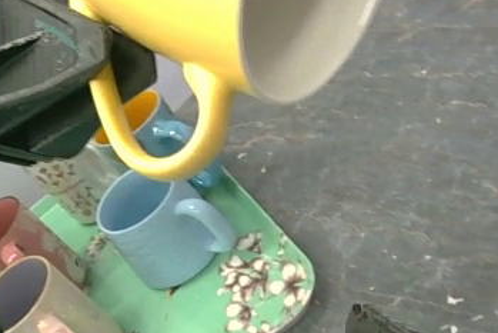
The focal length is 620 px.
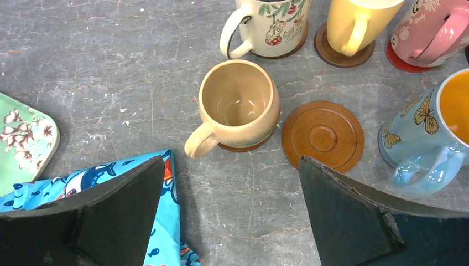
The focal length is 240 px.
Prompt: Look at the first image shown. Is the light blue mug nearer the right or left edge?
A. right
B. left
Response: B

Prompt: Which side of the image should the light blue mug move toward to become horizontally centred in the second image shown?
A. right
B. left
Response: B

